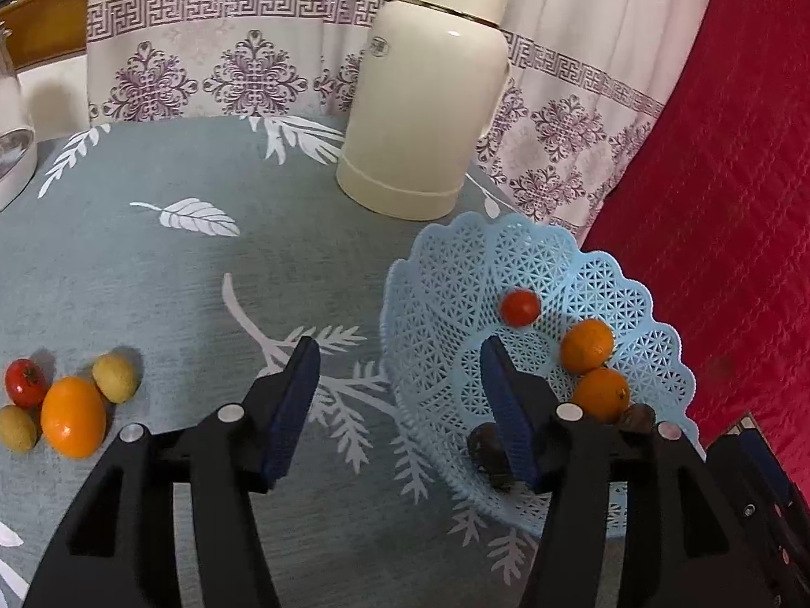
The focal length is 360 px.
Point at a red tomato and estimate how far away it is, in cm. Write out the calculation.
Position in the image: (521, 305)
Edge pixels: (520, 289), (520, 327)
Size in the image = 327 − 289 = 38 px
Actual size ≈ 2.6 cm
Distance = focal length × actual size ÷ size in the image = 360 × 2.6 ÷ 38 = 24.6 cm
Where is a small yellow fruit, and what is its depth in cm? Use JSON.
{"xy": [113, 373], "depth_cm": 12.8}
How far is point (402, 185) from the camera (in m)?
0.301
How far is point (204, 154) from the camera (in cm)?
31.4
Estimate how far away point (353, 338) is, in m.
0.206
